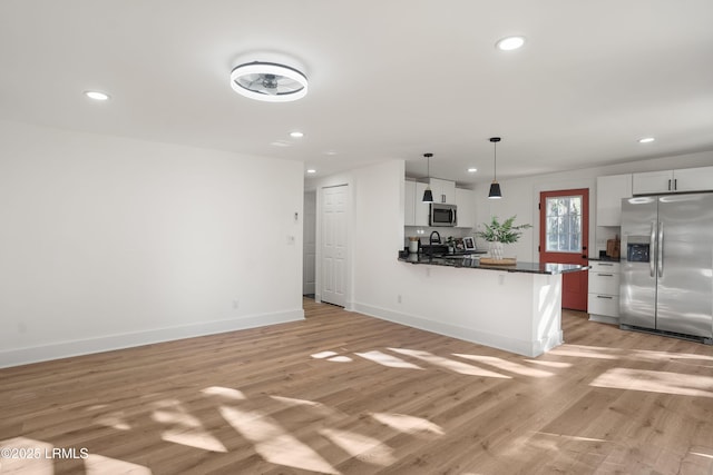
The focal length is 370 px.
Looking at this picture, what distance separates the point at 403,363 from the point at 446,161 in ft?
10.5

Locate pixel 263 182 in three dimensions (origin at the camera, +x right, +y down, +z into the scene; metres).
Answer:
(-1.34, -0.79, 5.34)

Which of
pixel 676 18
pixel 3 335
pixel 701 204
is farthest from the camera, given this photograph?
pixel 701 204

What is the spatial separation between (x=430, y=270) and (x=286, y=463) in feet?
11.4

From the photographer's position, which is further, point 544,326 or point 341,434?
point 544,326

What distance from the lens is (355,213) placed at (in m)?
6.31

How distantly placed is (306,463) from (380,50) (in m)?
2.46

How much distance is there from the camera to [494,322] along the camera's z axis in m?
4.40

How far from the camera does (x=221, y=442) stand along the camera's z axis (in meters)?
2.33

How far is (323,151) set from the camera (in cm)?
496

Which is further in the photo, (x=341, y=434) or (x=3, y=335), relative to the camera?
(x=3, y=335)

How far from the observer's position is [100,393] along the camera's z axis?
304 centimetres

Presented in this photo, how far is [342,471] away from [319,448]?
10.2 inches

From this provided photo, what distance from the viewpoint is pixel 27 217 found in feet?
12.3

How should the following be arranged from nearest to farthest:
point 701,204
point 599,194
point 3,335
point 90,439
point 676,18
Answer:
point 676,18, point 90,439, point 3,335, point 701,204, point 599,194

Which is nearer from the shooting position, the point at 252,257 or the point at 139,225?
the point at 139,225

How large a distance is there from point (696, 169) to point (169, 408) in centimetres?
642

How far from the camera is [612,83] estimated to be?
2.70m

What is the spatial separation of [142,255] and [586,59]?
186 inches

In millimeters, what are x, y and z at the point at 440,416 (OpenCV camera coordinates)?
(608, 1296, 2670)

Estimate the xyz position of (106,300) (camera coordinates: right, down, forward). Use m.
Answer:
(-2.84, 0.72, 4.19)

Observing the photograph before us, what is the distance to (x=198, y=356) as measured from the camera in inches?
157

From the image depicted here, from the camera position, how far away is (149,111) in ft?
11.1
